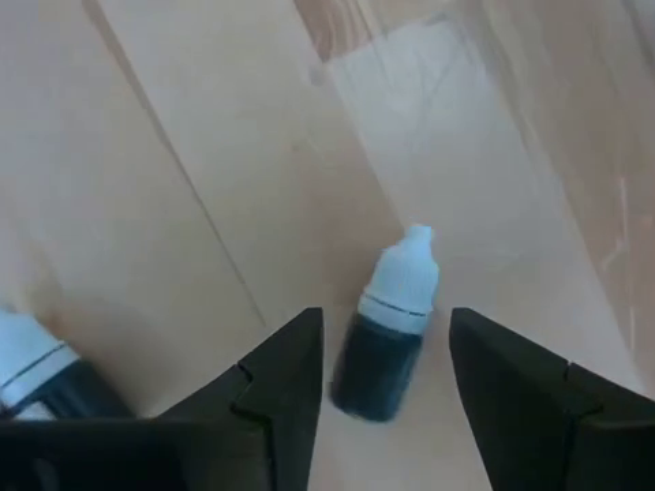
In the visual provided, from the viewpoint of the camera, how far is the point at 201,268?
0.12 meters

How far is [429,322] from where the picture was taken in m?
0.12

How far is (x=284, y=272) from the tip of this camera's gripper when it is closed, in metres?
0.03

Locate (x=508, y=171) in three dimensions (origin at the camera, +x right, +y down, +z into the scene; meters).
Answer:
(0.048, -0.020, 0.115)

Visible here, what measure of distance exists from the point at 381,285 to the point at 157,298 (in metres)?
0.06

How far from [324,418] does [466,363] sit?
49 mm

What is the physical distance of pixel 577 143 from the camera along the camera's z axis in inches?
4.50

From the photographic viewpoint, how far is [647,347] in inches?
4.75

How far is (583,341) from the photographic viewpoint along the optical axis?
0.12 metres

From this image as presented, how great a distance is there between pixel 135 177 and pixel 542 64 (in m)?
0.11

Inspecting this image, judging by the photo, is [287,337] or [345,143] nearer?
[287,337]

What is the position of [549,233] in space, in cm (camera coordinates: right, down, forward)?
(6.0, -0.3, 11.7)

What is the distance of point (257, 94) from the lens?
0.11 metres

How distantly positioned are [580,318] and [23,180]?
153mm

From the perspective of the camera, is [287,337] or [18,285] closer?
[287,337]

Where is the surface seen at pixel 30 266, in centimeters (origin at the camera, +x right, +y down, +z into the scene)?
(-7.8, 0.6, 11.8)

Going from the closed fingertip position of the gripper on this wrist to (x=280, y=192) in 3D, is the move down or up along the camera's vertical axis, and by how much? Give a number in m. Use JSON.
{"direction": "up", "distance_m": 0.033}

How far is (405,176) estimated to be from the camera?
11.5 cm

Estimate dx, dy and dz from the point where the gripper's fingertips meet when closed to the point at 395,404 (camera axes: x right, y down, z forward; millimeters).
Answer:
(2, 21, 2)

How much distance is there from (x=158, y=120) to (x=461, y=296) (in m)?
0.09

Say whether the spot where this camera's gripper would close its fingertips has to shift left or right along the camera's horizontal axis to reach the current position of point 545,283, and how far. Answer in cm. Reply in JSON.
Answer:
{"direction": "right", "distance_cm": 4.5}

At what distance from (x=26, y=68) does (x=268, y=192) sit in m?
0.07

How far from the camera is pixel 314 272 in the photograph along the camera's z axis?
0.389 ft

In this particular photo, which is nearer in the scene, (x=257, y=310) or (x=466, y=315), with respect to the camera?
(x=466, y=315)

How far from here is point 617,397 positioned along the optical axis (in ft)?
0.20
